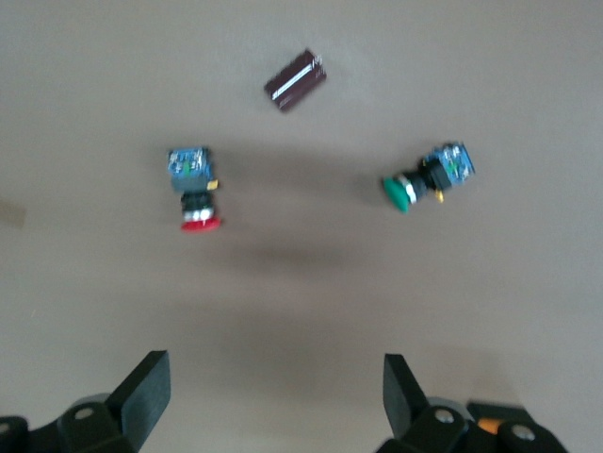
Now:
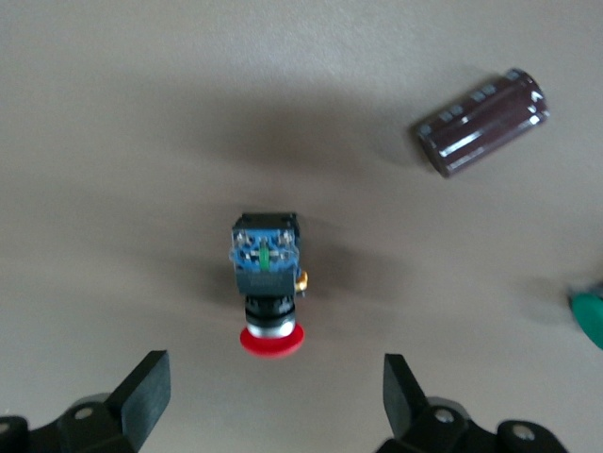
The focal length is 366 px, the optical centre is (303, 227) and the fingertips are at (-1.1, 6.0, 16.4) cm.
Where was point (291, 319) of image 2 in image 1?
[208, 207]
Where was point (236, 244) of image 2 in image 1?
[169, 162]
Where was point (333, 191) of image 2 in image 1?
[227, 130]
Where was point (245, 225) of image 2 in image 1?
[174, 150]
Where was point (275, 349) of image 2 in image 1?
[200, 227]
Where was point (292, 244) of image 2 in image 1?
[203, 157]
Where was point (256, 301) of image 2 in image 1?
[186, 198]
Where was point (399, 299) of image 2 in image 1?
[277, 194]
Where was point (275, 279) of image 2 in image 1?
[194, 181]
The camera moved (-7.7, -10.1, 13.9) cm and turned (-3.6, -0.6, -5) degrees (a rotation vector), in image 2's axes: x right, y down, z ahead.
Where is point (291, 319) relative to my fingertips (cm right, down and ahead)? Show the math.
Match in image 1: (208, 207)
Lens distortion: small
Corrected for the turn = (208, 207) rotated by (3.6, 0.6, 5) degrees = (215, 176)
Disparity in y = 176 - 319 = -143 px
Pixels from centre = 176 - 227 = -51 px
Depth = (focal length × move down - pixels from centre × move ahead) / disparity = (366 × (-10.1) - (-51) × 13.9) / (-143) = (-3696.6 - (-708.9)) / (-143) = -2987.7 / (-143) = 20.9 cm
Right of the camera = (x - centre x) × depth / focal length = (291 - 303) × 20.9 / 366 = -0.7 cm
Down from the camera = (y - centre y) × depth / focal length = (319 - 227) × 20.9 / 366 = 5.3 cm
From the fingertips = (right, down, depth) - fingertips = (-0.7, 5.3, 20.9) - (-1.1, 6.0, 16.4) = (0.4, -0.7, 4.5) cm
Between the fingers? no
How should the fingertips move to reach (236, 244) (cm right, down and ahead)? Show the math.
Match in image 1: (169, 162)
Lens distortion: small
Corrected for the turn = (169, 162) rotated by (3.6, 0.6, 5) degrees = (179, 127)
Disparity in y = 127 - 244 = -117 px
Pixels from centre = 127 - 227 = -100 px
Depth = (focal length × move down - pixels from centre × move ahead) / disparity = (366 × (-10.1) - (-100) × 13.9) / (-117) = (-3696.6 - (-1390)) / (-117) = -2306.6 / (-117) = 19.7 cm
Right of the camera = (x - centre x) × depth / focal length = (236 - 303) × 19.7 / 366 = -3.6 cm
Down from the camera = (y - centre y) × depth / focal length = (244 - 227) × 19.7 / 366 = 0.9 cm
From the fingertips = (right, down, depth) - fingertips = (-3.6, 0.9, 19.7) - (-1.1, 6.0, 16.4) = (-2.5, -5.1, 3.3) cm
Between the fingers? no
